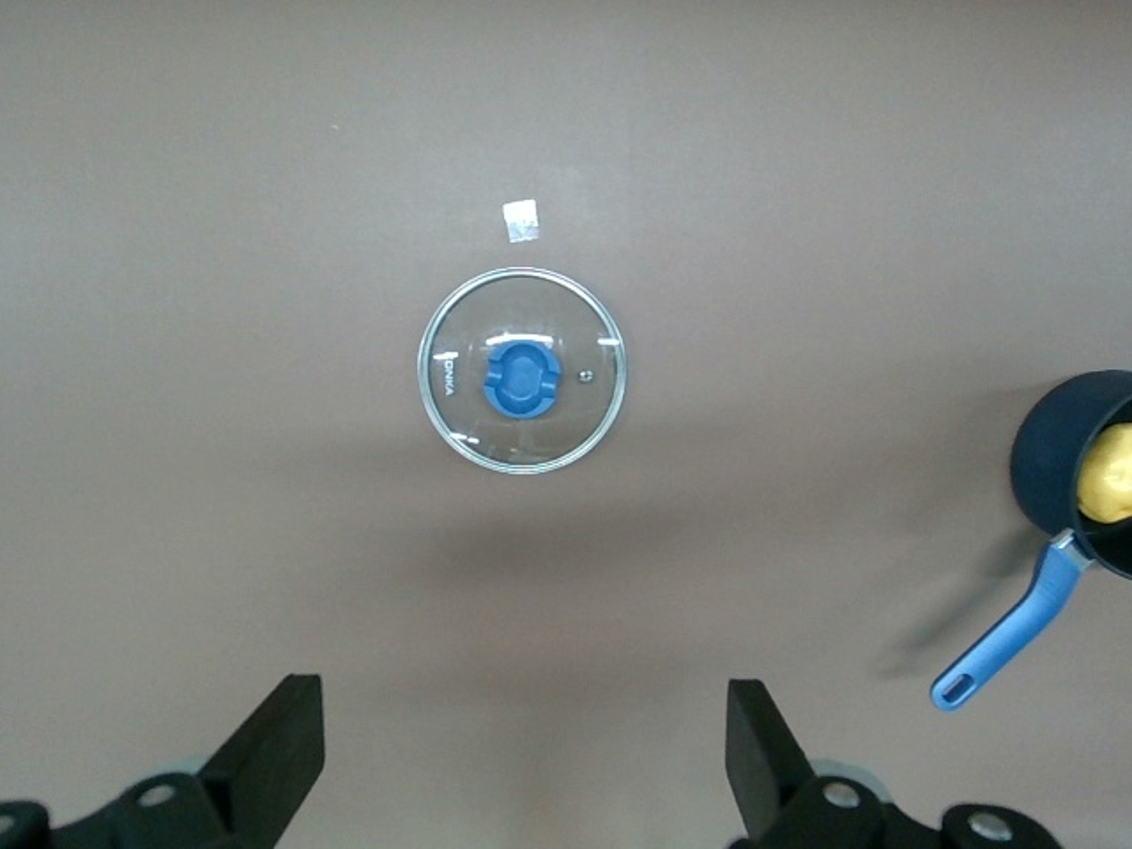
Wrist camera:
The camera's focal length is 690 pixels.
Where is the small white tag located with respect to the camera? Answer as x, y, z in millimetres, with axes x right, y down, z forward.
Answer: (-40, -175, 547)
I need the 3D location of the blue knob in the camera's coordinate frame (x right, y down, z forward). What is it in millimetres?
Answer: (-39, -34, 529)
